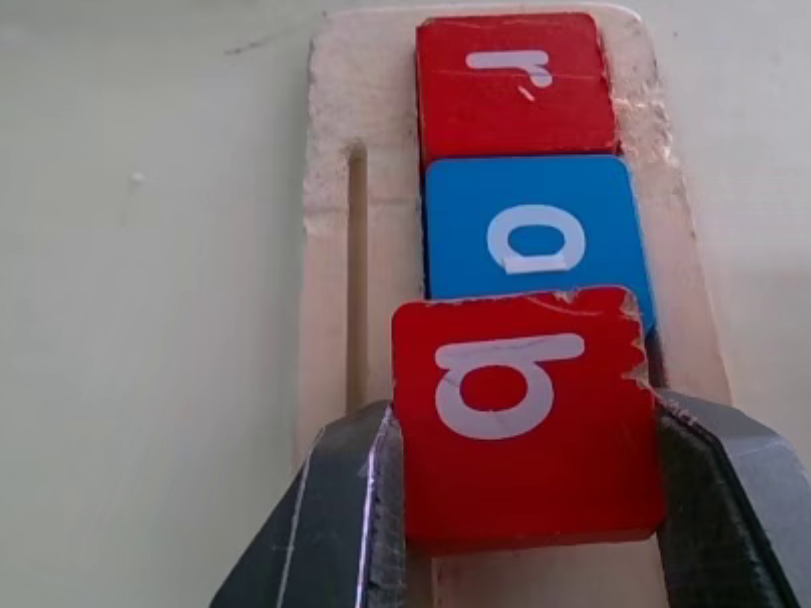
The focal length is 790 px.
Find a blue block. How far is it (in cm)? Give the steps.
Position in the image: (516, 225)
Edges: (426, 242), (641, 242)
Span in the image = 641 - 426 = 215 px
Physical span ≈ 3.1 cm
Depth = focal length × physical span / span in the image = 790 × 3.1 / 215 = 11.4 cm
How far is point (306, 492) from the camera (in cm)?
7.5
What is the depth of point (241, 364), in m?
0.117
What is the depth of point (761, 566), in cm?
6.4
